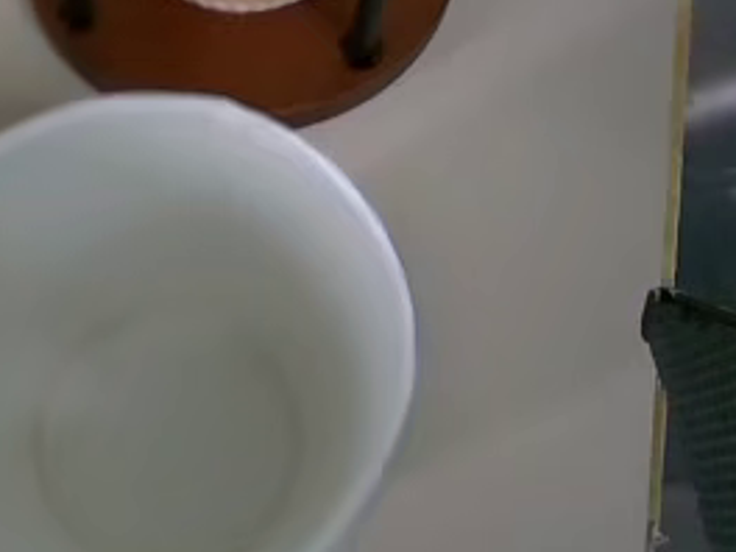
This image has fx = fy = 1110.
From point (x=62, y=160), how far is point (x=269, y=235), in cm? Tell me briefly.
Point (x=62, y=160) and point (x=269, y=235) are 4.1 cm apart.

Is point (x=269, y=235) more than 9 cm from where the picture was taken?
Yes.

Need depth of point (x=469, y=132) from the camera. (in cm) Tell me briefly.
The z-distance from the camera to point (x=469, y=132) is 26.0 cm.

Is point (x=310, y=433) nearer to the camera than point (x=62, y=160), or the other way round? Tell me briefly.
Measured from the camera, the closer of point (x=62, y=160) and point (x=310, y=433) is point (x=62, y=160).

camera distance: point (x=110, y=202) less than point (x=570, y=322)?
Yes.

